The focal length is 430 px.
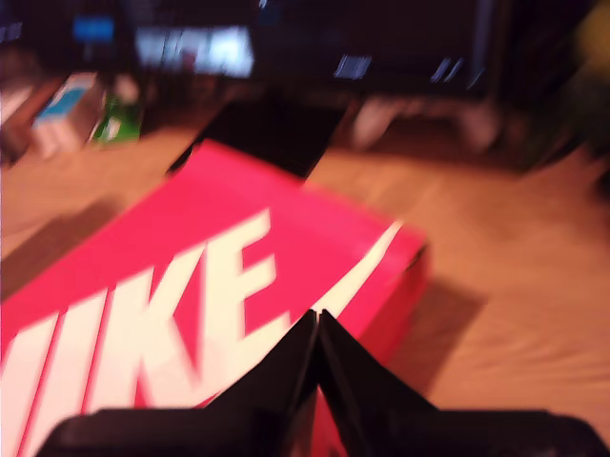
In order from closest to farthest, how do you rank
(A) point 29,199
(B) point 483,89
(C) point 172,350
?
(C) point 172,350 → (B) point 483,89 → (A) point 29,199

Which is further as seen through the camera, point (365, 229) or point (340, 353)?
point (365, 229)

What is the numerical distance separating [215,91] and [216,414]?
0.678 meters

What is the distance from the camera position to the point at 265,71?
424mm

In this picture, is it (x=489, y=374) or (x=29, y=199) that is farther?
(x=29, y=199)

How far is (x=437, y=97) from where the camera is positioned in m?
0.365

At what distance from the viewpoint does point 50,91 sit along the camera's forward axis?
687 mm

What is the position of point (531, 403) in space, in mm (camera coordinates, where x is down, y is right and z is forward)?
(121, 152, 301)

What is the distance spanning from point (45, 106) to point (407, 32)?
0.573 metres

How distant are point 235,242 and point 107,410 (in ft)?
0.799

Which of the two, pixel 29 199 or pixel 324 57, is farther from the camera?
pixel 29 199

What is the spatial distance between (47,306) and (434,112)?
1.408ft

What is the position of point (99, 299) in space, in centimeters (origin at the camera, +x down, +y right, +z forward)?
(4.6, -13.7, 28.4)

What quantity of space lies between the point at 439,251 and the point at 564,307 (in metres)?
0.108

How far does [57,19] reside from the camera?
512 millimetres

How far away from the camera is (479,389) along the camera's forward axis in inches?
12.33

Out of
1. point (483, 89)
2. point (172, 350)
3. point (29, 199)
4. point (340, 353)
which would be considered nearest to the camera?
point (340, 353)

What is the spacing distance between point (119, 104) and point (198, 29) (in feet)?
0.940

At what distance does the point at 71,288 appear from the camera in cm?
29.4

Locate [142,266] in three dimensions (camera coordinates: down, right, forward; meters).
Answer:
(0.026, -0.115, 0.298)

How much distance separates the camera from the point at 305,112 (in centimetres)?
59.5

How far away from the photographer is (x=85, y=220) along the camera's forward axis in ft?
1.752

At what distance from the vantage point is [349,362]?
95 millimetres
